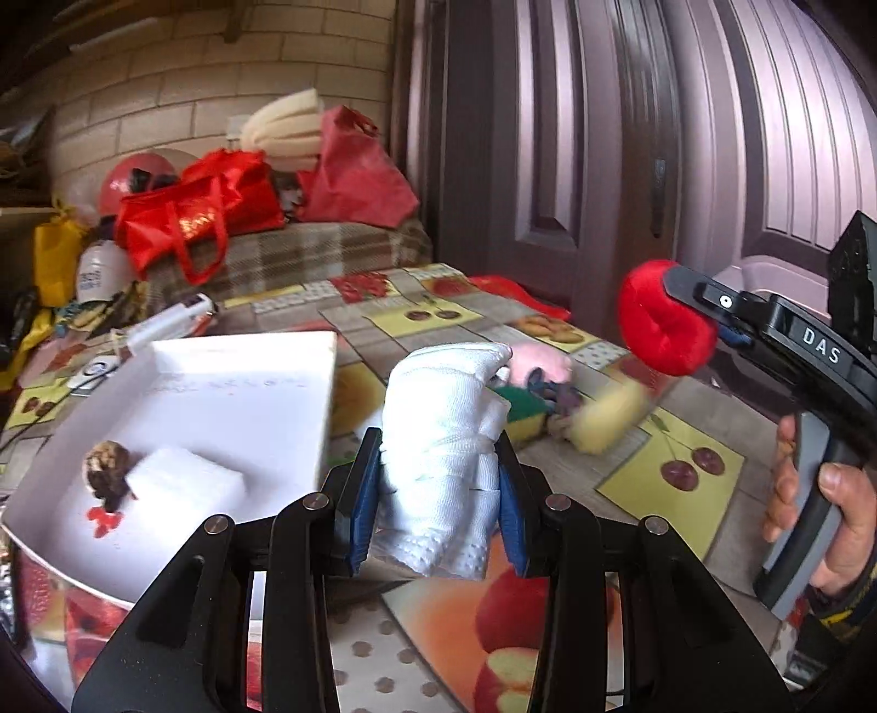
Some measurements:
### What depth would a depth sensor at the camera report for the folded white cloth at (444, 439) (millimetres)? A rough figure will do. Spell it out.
Ninety-two millimetres

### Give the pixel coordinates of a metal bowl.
Not visible

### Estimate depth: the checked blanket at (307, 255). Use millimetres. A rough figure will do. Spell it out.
Seven hundred thirty-one millimetres

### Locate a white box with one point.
(220, 379)

